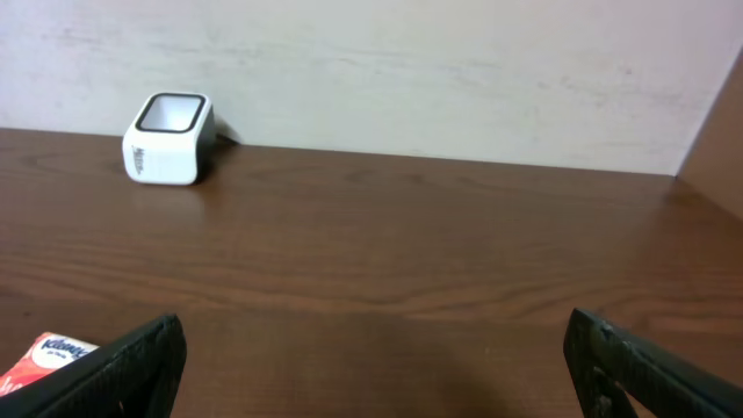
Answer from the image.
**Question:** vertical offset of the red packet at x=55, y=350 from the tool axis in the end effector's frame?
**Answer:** 10.7 cm down

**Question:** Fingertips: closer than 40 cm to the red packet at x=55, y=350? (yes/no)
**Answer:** yes

